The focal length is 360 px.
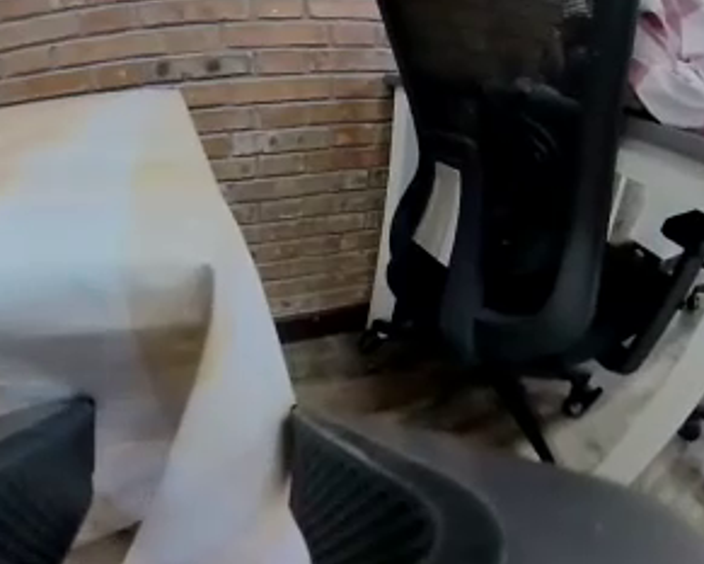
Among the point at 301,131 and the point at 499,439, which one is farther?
the point at 499,439

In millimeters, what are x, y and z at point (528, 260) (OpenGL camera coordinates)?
(270, 27, -589)

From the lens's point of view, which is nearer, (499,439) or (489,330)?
(489,330)

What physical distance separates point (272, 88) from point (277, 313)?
624 mm

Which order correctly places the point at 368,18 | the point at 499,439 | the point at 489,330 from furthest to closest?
1. the point at 499,439
2. the point at 368,18
3. the point at 489,330

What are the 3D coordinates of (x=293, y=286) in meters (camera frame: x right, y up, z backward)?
(-0.160, -0.015, -1.047)

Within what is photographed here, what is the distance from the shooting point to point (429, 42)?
0.573 m

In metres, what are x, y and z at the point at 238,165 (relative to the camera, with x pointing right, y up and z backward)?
(-0.249, 0.269, -0.791)

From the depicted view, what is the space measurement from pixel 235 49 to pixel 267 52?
0.071 metres

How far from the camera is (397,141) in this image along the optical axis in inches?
35.52

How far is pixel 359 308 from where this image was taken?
119.0 centimetres

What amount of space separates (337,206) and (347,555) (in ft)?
3.057

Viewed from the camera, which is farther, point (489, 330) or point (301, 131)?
point (301, 131)

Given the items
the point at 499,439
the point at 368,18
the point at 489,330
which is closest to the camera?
the point at 489,330

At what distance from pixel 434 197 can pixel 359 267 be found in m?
0.486

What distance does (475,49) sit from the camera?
1.670 ft

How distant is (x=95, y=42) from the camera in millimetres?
502

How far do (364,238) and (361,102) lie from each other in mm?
371

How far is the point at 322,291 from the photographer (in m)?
1.104

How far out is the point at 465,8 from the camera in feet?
1.531

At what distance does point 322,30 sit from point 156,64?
0.384m

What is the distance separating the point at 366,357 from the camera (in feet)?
3.801

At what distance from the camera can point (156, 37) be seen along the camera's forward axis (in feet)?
1.843
